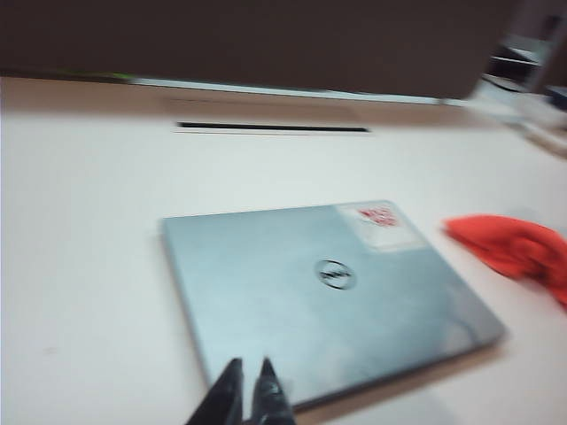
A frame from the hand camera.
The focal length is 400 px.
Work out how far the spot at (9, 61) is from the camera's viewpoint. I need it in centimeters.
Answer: 60.2 cm.
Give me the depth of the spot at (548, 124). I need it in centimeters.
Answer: 103.2 cm.
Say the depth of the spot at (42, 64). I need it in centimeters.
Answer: 62.2 cm.
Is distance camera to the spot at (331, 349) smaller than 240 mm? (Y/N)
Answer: N.
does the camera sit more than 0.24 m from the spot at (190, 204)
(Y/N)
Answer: Y.
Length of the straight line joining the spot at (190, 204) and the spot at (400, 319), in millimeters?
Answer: 281 mm.
